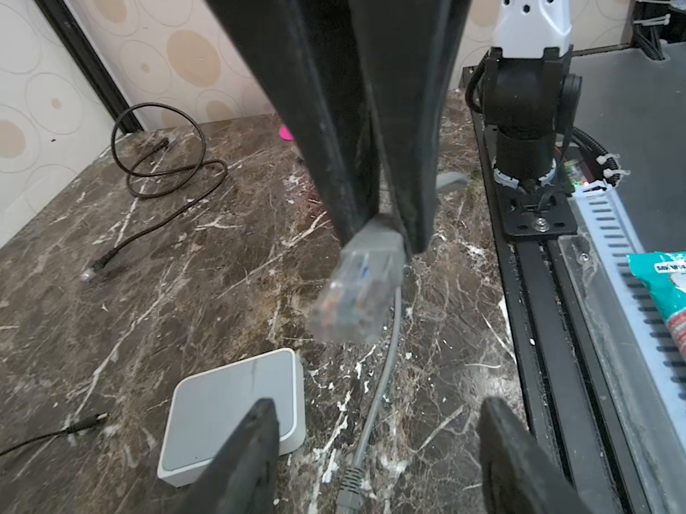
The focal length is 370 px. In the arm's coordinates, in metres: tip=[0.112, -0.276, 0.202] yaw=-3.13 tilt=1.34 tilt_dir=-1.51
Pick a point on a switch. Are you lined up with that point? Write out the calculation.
Switch: at (234, 403)
Where the gripper would land if it went straight down: (375, 419)
Offset right in the image ≈ -0.147 m
Offset up in the image ≈ 0.090 m
Image right, in the arm's axes = (cos(yaw), sin(yaw)) = (cos(-3.13), sin(-3.13)) = (-1.000, -0.012)
Image up, in the arm's axes = (-sin(yaw), cos(yaw)) = (0.012, -1.000)
Move = offset right × image right + offset up × image up = -0.147 × (-1.000, -0.012) + 0.090 × (0.012, -1.000) = (0.148, -0.088) m
Goal = tip + move = (0.112, -0.276) + (0.148, -0.088) = (0.260, -0.364) m
Length of the move = √(0.148² + (-0.088)²) = 0.172 m
Lined up (within 0.02 m)? 0.172 ≥ 0.02, so no
